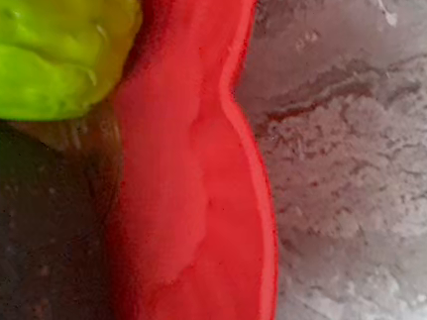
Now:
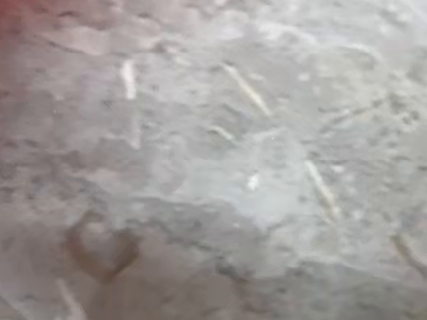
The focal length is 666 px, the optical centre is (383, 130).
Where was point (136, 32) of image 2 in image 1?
[362, 309]
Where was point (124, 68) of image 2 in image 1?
out of view
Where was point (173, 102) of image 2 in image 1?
out of view
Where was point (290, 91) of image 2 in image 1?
out of view
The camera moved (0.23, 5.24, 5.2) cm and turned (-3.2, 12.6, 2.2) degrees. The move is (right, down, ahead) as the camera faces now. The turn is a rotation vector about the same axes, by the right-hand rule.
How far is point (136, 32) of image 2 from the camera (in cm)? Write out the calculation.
In image 1: (362, 309)
Lens distortion: small, but non-square pixels can throw off triangulation
Depth ≈ 12.1 cm
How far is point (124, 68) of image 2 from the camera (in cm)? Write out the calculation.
In image 1: out of view, so can't triangulate
Depth ≈ 12.1 cm
